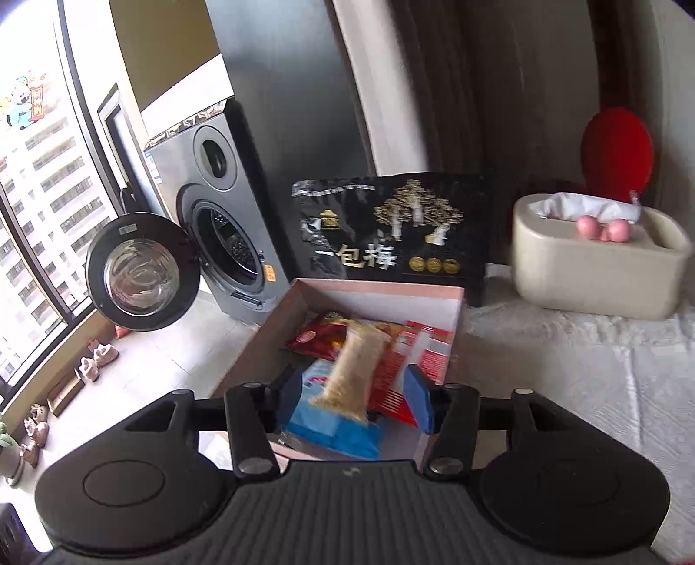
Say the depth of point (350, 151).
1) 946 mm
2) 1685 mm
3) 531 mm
3
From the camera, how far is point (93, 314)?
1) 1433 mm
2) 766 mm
1
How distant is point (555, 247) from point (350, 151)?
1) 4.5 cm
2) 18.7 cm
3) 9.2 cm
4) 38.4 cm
4
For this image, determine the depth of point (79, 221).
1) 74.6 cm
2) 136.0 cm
2
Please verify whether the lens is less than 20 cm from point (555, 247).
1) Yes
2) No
2
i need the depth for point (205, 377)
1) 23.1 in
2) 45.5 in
2
